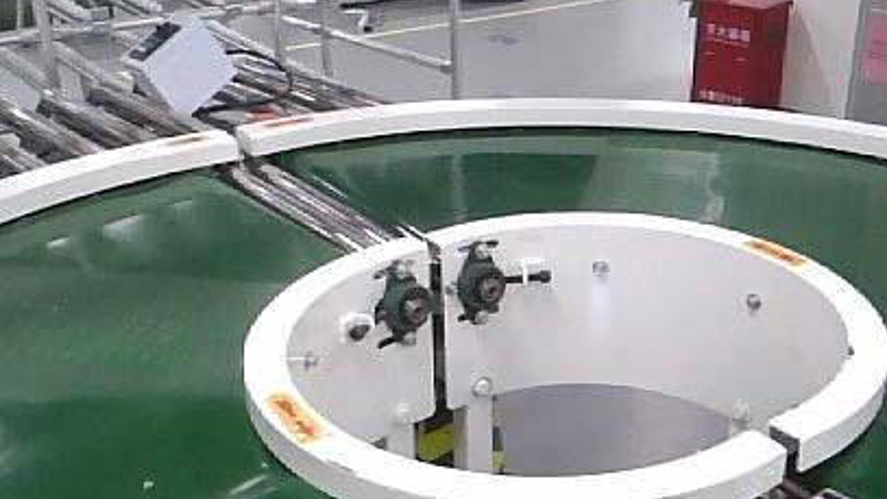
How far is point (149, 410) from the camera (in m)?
1.00
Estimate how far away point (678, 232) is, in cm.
130.4
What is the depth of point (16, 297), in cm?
123.0
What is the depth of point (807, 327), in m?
1.18
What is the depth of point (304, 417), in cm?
91.4
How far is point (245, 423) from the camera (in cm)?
97.5
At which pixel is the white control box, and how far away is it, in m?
(188, 64), 2.047 m
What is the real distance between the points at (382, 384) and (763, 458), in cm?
54.6
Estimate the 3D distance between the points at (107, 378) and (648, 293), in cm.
64.0
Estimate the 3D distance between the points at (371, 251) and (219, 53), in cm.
104.0
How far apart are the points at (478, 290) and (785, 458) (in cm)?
51.8
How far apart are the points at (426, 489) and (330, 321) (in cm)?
37.3
